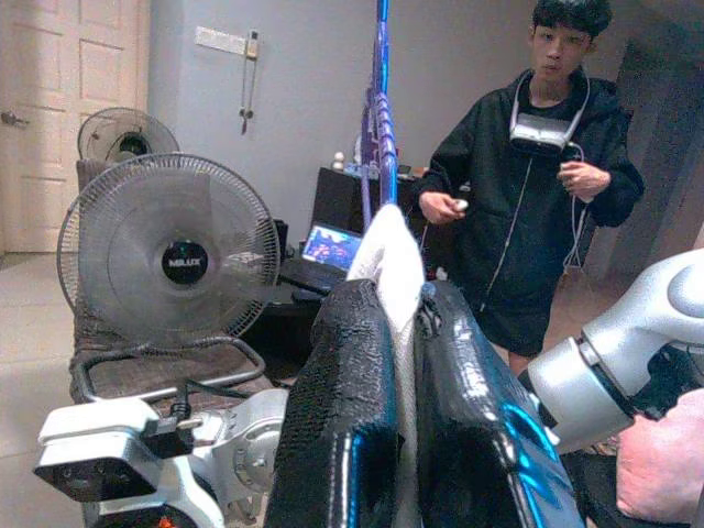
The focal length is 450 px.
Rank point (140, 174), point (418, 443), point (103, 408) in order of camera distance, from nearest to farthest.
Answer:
point (418, 443) < point (103, 408) < point (140, 174)

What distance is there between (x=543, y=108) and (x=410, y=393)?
50.67 inches

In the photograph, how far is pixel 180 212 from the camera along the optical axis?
98.6cm

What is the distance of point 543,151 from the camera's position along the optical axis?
1.138 metres

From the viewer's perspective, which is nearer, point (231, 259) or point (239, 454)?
point (239, 454)

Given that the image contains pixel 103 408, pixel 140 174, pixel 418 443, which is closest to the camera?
pixel 418 443

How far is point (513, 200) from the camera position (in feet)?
3.994

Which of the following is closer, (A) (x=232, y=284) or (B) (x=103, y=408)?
(B) (x=103, y=408)

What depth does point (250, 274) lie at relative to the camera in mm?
1085

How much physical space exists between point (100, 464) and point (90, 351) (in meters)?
1.078

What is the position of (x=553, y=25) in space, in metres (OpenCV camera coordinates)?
(0.476, -0.577, 1.029)

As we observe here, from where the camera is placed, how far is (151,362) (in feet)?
3.653

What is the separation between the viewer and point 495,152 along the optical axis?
1.231 m

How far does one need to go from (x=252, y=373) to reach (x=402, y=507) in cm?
113.4

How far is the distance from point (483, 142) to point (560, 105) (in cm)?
21.5

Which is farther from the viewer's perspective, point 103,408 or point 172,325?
point 172,325

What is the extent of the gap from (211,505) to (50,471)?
0.105m

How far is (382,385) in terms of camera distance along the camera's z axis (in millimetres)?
61

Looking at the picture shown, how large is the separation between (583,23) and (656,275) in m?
1.013

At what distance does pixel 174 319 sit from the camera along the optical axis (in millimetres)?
1028

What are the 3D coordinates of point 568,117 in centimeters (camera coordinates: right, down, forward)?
(56.2, -39.7, 113.9)

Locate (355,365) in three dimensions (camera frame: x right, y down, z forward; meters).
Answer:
(0.000, 0.014, 0.064)

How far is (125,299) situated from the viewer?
0.967m
